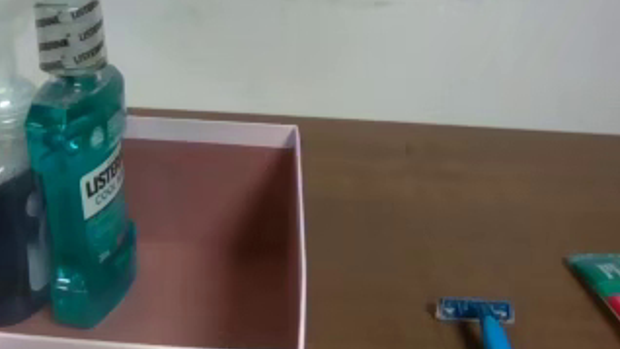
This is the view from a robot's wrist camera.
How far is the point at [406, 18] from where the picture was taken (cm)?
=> Depth: 59.5 cm.
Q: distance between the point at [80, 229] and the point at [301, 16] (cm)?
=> It comes to 34.5 cm.
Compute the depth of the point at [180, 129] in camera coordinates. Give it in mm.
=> I'd say 380 mm.
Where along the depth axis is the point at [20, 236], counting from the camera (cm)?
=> It's roughly 31.2 cm from the lens.
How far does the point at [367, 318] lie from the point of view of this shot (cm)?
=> That's 37.9 cm.
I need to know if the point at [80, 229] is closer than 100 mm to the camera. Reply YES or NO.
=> NO
